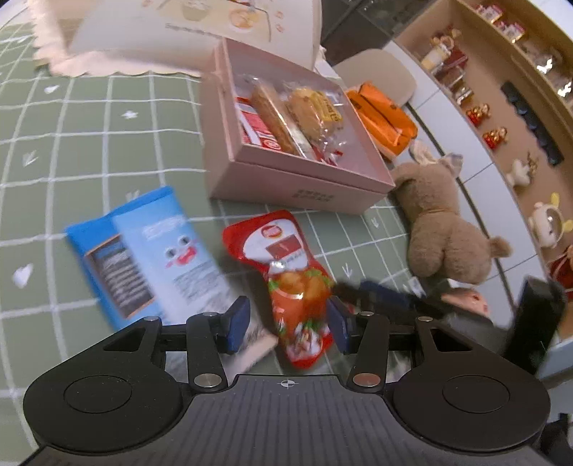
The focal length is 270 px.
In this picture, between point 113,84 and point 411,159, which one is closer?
point 113,84

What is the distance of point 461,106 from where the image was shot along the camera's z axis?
3.382 feet

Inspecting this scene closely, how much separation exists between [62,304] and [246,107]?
27.7 centimetres

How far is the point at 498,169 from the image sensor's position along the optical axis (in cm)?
80.9

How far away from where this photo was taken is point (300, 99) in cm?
28.3

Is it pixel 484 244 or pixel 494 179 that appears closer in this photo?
pixel 484 244

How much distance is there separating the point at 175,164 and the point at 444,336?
0.23 m

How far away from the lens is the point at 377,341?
0.08 m

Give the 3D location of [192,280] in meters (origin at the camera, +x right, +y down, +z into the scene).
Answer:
(-0.061, 0.031, 0.167)

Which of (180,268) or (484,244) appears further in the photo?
(484,244)

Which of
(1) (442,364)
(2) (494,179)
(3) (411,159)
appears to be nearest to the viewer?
(1) (442,364)

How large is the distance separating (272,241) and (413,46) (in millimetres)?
1478

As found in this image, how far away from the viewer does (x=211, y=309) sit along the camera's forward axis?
0.16 m

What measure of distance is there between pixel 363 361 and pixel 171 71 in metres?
0.35

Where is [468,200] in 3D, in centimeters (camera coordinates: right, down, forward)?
(75.1, -13.5, 93.0)

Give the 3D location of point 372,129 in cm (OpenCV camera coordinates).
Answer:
(15.3, -18.6, 44.2)

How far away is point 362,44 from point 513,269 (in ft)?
4.52

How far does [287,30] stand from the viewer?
1.035ft

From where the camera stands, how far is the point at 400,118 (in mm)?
427

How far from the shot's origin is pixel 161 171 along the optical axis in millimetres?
206

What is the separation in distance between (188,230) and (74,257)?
8.6cm

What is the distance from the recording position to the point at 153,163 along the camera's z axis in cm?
20.5

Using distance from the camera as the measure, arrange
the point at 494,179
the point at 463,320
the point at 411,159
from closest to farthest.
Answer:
the point at 463,320 < the point at 411,159 < the point at 494,179
